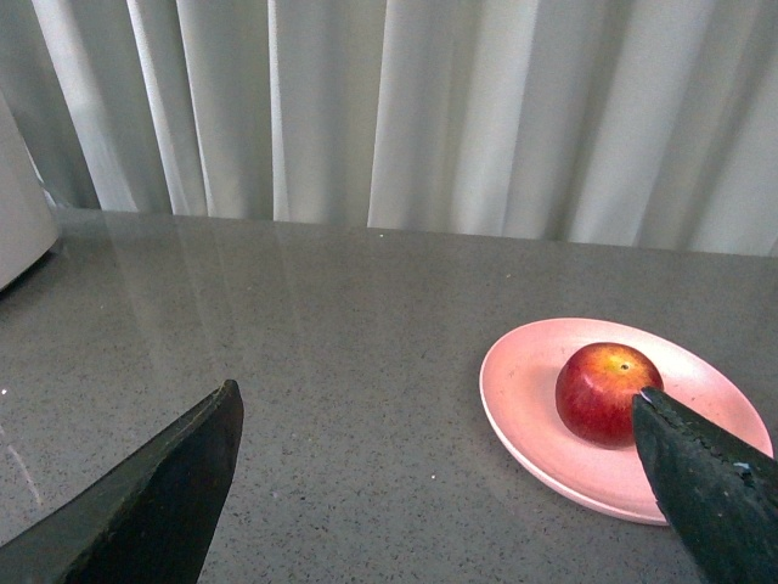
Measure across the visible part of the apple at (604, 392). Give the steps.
Actual span ≈ 8.1 cm
Edges: (580, 437), (630, 347)
Apparent span = √((630 - 580)² + (437 - 347)²) = 103 px
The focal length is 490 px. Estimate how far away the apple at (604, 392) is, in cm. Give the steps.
Distance = focal length · actual span / apparent span = 490 · 8.1 / 103 = 38.5 cm
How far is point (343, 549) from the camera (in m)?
0.316
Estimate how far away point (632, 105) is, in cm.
60.8
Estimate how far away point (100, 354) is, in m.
0.491
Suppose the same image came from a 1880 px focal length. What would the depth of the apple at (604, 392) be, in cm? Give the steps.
Distance = focal length · actual span / apparent span = 1880 · 8.1 / 103 = 147.8 cm
